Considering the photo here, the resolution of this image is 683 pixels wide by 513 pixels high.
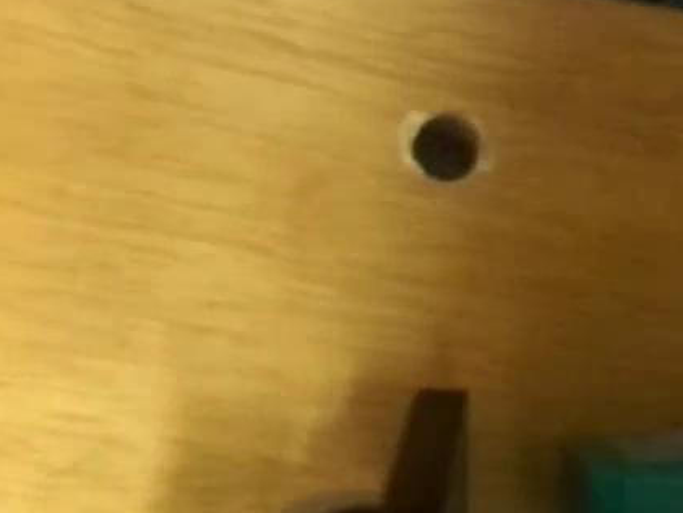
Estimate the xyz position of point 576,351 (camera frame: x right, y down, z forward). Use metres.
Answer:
(0.033, 0.013, 0.165)

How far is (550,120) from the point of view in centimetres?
16.5

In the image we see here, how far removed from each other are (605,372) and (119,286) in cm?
6.9

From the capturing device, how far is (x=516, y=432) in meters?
0.165

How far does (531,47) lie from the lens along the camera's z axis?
16.5 centimetres

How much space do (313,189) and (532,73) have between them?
1.34 inches

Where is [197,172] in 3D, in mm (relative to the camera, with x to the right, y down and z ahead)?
(-19, -11, 166)

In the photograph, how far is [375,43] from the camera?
166 millimetres

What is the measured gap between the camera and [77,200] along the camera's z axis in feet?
0.547

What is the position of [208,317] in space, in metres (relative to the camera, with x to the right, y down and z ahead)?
(-0.018, 0.009, 0.166)

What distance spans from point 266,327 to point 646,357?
0.175 ft

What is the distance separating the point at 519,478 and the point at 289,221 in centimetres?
4.8

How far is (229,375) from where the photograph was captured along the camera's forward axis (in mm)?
166

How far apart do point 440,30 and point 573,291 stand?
40 millimetres

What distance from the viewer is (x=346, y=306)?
0.166 m

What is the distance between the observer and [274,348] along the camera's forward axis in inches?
6.53

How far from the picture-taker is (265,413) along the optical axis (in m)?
0.166

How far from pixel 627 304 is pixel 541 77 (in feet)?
0.110
